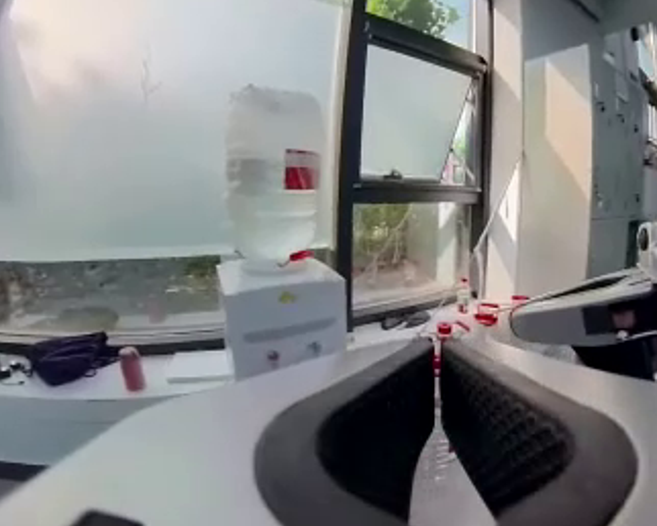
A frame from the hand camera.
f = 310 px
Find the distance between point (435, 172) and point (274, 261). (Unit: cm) 119.2 centimeters.
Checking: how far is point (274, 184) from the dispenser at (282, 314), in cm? 31.7 centimeters.
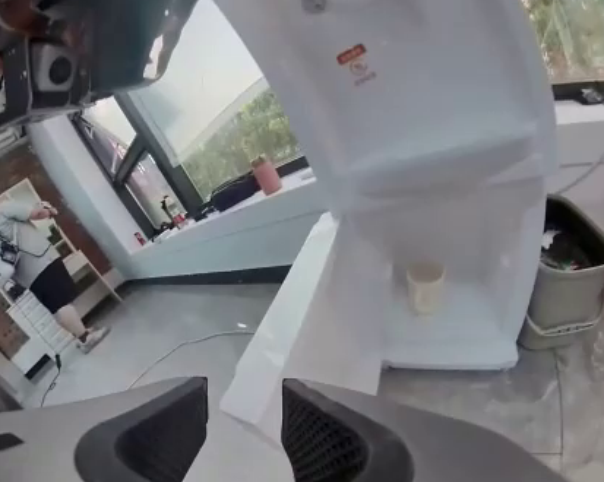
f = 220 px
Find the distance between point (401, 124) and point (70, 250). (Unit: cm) 318.3 centimeters.
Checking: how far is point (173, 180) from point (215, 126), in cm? 49.9 centimeters.
